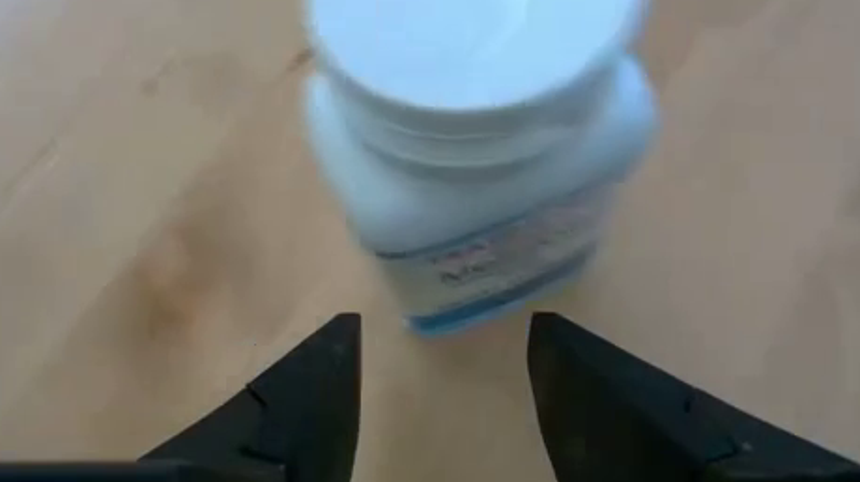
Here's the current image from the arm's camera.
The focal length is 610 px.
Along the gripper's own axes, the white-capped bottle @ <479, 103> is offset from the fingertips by 0.1 cm to the right, 4.6 cm up and 2.7 cm back.
